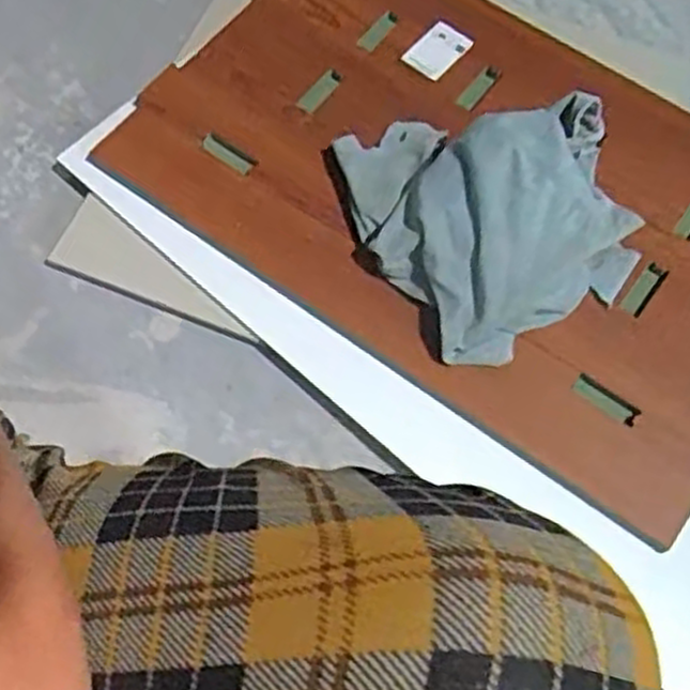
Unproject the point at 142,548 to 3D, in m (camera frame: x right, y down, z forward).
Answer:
(-0.057, 0.057, 0.227)

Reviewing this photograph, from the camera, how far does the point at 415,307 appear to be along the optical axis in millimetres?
626

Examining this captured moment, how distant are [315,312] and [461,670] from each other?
1.589 feet

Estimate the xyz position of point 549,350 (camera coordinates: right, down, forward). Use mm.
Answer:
(154, 5, 615)

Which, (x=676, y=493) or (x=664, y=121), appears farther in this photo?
(x=664, y=121)

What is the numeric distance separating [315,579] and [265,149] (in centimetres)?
54.4

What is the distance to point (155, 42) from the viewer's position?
767 millimetres

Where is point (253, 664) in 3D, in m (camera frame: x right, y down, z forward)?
(-0.022, 0.077, 0.191)

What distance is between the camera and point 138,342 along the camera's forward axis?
668 mm

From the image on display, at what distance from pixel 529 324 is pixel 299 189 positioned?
21.5 cm

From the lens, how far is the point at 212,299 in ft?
2.18

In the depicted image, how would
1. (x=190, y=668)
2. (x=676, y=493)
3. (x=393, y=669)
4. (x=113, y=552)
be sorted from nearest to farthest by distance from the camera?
(x=393, y=669), (x=190, y=668), (x=113, y=552), (x=676, y=493)

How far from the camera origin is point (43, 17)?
0.79 m

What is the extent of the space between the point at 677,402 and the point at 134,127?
493 millimetres

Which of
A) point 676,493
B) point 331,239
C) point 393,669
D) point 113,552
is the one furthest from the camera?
point 331,239

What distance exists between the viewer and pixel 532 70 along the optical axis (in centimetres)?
72.1

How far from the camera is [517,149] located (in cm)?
59.1

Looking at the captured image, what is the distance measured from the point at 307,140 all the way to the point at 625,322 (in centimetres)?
29.5

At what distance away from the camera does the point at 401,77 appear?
0.72m

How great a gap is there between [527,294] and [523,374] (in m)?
0.06

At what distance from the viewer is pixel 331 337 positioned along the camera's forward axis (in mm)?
641

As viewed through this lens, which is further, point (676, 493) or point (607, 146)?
point (607, 146)
